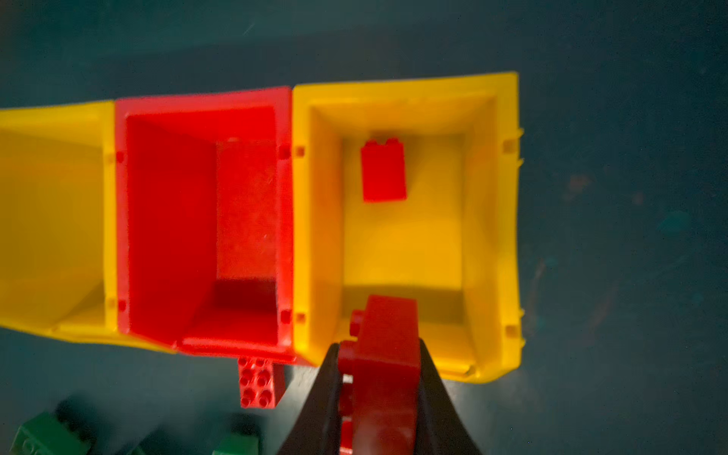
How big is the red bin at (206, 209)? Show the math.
Actual span ≈ 17.1 cm
Edge pixels: (202, 94), (207, 354)
Span in the image = √((207 − 202)² + (354 − 94)²) = 260 px
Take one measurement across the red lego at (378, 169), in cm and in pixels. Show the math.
Actual span ≈ 3.1 cm
Edge pixels: (362, 171), (405, 168)
Span in the image = √((405 − 362)² + (171 − 168)²) = 43 px
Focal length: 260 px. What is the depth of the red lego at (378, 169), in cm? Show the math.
Distance = focal length × actual span ÷ span in the image = 260 × 3.1 ÷ 43 = 18.7 cm
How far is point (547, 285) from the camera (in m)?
0.198
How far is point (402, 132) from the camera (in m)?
0.196
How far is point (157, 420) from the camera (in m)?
0.254
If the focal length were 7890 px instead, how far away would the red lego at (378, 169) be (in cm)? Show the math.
Distance = focal length × actual span ÷ span in the image = 7890 × 3.1 ÷ 43 = 568.8 cm
